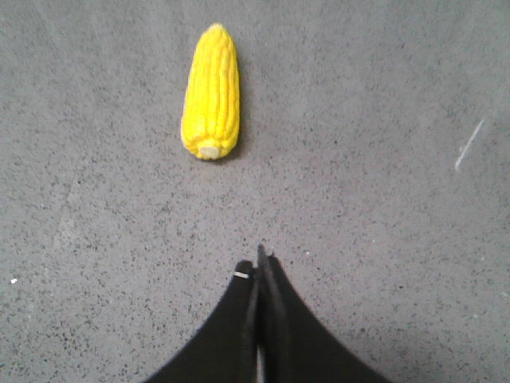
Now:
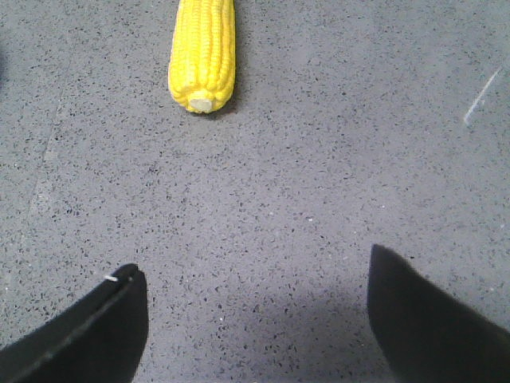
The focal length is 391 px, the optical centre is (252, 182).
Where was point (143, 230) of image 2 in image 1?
[155, 263]
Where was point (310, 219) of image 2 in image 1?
[307, 252]
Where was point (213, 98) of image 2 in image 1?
[220, 146]
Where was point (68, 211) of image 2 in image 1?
[88, 246]
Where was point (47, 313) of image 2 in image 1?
[66, 339]
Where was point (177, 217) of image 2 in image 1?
[186, 251]
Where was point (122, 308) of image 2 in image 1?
on the gripper
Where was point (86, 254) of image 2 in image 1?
[103, 285]
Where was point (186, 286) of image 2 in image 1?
[194, 314]
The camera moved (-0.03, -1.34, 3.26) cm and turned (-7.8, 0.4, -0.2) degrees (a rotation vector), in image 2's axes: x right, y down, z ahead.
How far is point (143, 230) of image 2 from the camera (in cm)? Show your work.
Match in image 1: (155, 263)
Lens distortion: small
Corrected for the turn = (155, 263) rotated by (7.8, -0.4, 0.2) degrees = (154, 208)
Disparity in y = 208 - 230 = -22 px
Pixels from centre = 208 - 182 = 26 px
Depth = (focal length · move down - pixels from centre · move ahead) / disparity = (391 · (-1.34) - 26 · 3.26) / (-22) = (-523.94 - 84.76) / (-22) = -608.7 / (-22) = 27.7 cm
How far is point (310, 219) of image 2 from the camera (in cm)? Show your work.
Match in image 1: (307, 252)
Lens distortion: small
Corrected for the turn = (307, 252) rotated by (7.8, -0.4, 0.2) degrees = (303, 198)
Disparity in y = 198 - 219 = -21 px
Pixels from centre = 198 - 182 = 16 px
Depth = (focal length · move down - pixels from centre · move ahead) / disparity = (391 · (-1.34) - 16 · 3.26) / (-21) = (-523.94 - 52.16) / (-21) = -576.1 / (-21) = 27.4 cm
